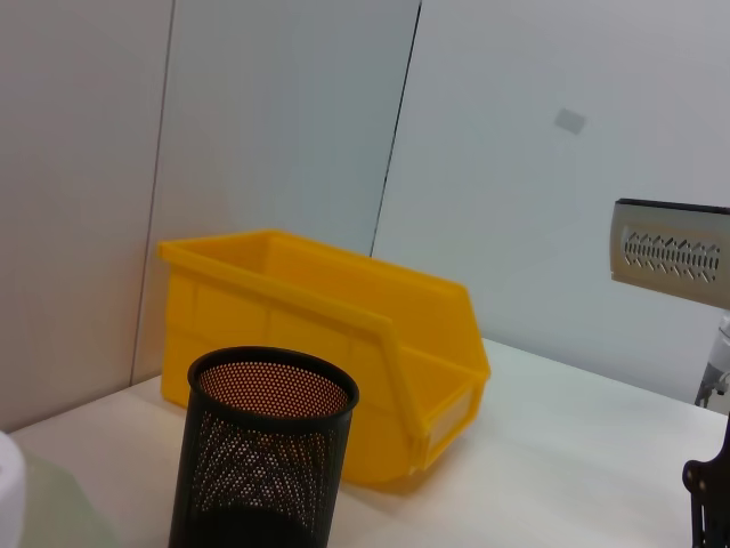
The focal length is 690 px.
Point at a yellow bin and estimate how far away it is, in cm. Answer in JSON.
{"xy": [265, 282], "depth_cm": 44.3}
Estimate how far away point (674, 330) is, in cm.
75.0
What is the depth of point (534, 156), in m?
0.77
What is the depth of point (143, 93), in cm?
46.3
